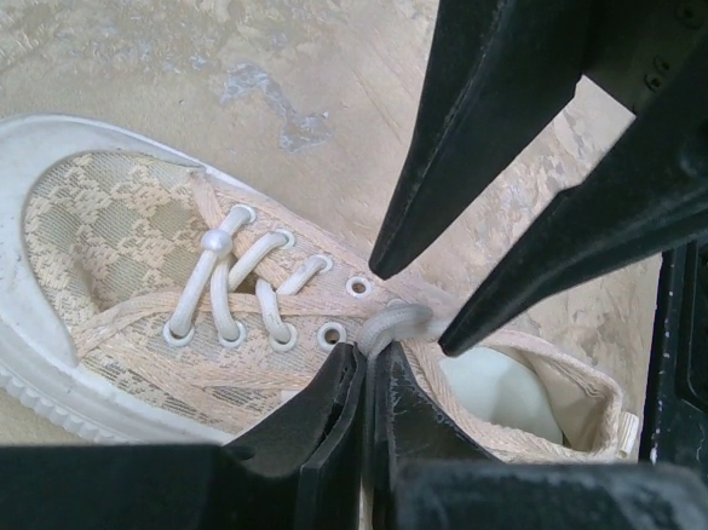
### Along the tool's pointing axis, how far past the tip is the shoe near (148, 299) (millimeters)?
16 millimeters

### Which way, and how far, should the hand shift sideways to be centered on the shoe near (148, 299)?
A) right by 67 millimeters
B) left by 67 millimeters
B) left by 67 millimeters

